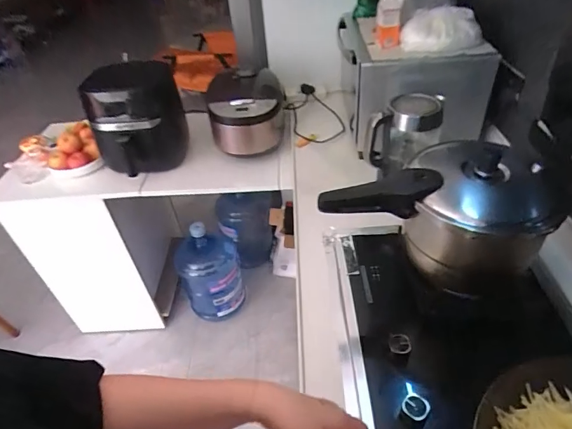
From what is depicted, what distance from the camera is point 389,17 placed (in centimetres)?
103.8

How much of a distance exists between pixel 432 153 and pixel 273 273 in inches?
48.82

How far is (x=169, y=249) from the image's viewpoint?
194.5 cm

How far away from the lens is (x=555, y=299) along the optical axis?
26.96 inches

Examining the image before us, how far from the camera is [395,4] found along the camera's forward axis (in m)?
1.028

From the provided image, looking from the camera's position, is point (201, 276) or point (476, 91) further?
point (201, 276)

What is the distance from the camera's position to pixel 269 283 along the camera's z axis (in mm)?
1884

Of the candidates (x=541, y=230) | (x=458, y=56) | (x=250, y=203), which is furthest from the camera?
(x=250, y=203)

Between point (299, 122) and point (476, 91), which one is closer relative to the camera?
point (476, 91)

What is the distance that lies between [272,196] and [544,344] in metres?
1.108

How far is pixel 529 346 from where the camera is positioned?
28.91 inches

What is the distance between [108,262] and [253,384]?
1.202 m

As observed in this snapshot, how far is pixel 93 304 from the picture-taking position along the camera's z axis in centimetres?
161.1

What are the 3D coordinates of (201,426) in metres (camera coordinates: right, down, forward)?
(-0.092, 0.229, 0.426)

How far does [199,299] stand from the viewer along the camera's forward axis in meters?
1.605

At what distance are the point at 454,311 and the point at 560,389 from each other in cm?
23.1

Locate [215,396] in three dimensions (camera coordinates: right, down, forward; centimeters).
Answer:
(-7.6, 19.7, 42.4)

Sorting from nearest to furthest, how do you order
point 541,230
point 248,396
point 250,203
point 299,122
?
point 248,396 < point 541,230 < point 299,122 < point 250,203

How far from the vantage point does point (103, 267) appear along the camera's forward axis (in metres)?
1.474

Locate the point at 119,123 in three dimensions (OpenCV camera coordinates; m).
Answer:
(-0.510, -0.280, 1.209)

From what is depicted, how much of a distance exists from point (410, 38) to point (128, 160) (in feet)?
2.913

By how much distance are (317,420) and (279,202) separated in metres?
1.249

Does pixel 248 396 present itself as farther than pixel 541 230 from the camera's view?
No
